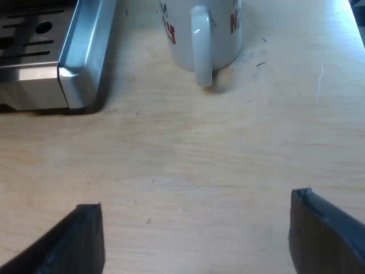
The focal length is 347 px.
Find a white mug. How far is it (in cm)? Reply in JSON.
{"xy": [204, 28], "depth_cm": 29.7}
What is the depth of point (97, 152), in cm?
33.7
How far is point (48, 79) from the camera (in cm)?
32.4
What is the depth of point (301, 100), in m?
0.34
